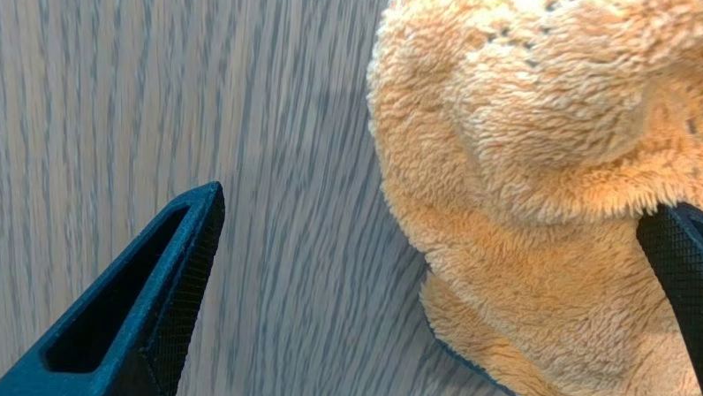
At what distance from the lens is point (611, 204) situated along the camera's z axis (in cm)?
10.8

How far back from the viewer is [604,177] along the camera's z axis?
0.11m

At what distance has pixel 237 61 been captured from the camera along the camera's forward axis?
0.17 meters

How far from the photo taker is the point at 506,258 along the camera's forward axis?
0.12 meters

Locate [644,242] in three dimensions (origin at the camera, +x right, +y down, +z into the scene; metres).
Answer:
(0.062, 0.009, 0.115)

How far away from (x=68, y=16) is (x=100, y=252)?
8.1cm

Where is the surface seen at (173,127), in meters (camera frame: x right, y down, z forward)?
(-0.056, -0.022, 0.187)

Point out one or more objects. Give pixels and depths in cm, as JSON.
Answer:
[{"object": "cloth", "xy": [600, 128], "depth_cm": 9.7}]

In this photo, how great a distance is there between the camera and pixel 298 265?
0.19 meters

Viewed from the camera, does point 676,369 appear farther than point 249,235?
No

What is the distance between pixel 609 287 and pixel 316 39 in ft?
0.34

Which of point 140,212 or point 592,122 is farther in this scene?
point 140,212

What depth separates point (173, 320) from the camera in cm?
8.9

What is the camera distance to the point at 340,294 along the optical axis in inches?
7.53

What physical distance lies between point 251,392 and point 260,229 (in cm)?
6.9

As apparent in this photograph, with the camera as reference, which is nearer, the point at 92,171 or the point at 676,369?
the point at 676,369

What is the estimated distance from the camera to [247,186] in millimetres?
187
